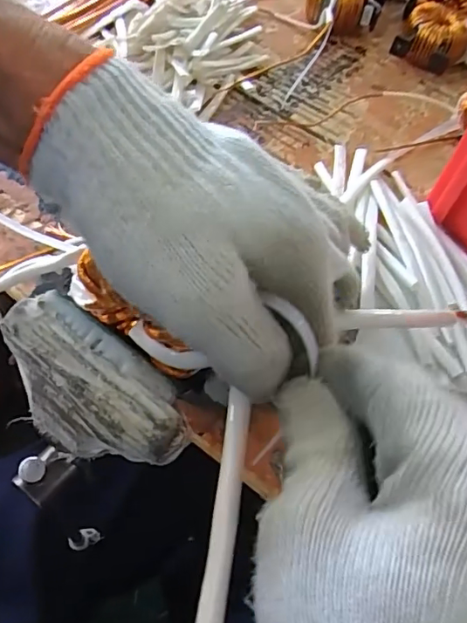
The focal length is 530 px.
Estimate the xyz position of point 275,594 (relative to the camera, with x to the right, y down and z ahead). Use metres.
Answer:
(0.012, 0.083, 0.149)

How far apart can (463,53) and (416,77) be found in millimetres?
60

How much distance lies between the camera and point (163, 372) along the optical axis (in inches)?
9.45

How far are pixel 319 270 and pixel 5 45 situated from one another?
129 millimetres

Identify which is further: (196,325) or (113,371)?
(113,371)

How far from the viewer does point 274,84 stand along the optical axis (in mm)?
640

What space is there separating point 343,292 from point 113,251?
0.380 feet

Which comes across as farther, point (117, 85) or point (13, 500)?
point (13, 500)

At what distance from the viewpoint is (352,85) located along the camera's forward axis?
0.657 meters

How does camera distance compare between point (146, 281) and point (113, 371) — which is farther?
point (113, 371)

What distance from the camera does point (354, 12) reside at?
2.238ft

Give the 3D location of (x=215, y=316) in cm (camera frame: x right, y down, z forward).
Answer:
(-0.7, 0.2, 17.4)

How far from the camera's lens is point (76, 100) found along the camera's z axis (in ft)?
0.561

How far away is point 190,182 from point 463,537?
0.130 meters

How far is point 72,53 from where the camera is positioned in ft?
0.575

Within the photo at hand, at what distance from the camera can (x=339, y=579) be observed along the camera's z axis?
0.142 meters

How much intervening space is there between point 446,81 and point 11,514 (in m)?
0.675

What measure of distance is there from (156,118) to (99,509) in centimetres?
40.8

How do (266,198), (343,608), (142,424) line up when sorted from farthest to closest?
(142,424)
(266,198)
(343,608)

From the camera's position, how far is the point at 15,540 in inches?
17.44

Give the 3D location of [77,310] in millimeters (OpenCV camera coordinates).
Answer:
(-76, 0, 254)

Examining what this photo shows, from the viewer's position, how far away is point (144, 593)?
447 mm

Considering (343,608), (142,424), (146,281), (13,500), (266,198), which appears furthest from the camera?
(13,500)
